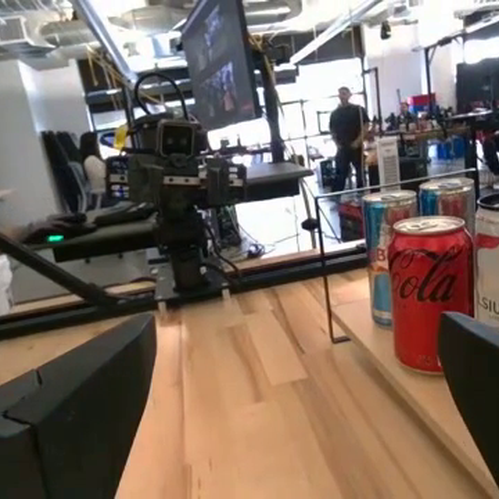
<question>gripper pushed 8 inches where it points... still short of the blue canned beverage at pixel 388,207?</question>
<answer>yes</answer>
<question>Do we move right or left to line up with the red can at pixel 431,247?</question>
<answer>right</answer>
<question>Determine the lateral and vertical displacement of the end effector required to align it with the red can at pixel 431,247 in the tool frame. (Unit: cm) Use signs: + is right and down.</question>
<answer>+11.9, +5.9</answer>
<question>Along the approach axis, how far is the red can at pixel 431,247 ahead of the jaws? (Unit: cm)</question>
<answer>22.0</answer>
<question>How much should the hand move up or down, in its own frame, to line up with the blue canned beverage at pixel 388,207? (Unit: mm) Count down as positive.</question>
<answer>+55</answer>
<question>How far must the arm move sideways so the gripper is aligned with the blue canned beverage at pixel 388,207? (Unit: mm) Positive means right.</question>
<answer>+113</answer>
